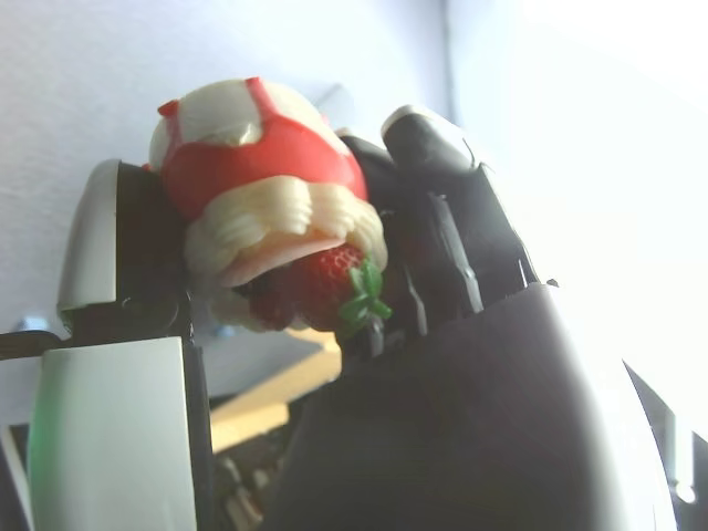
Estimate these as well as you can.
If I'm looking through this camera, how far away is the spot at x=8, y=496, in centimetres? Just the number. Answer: 50.3
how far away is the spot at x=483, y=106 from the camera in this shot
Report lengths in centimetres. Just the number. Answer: 39.2
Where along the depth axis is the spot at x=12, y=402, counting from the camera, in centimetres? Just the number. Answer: 35.0
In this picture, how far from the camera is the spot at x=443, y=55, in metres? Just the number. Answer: 0.358
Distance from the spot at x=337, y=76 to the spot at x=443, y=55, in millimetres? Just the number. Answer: 127
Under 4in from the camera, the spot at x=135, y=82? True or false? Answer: false
